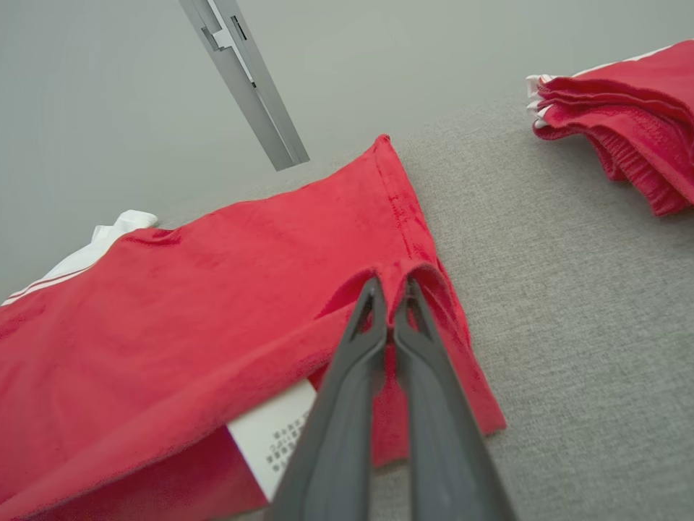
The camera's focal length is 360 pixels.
At what distance from the camera does the spot at (33, 36) appear in centimeters?
approx. 57.8cm
At what distance from the camera does the spot at (79, 115) appear in centimeters?
approx. 66.4cm
At what distance from the camera does the spot at (504, 203) appear in centimeters?
approx. 21.7cm
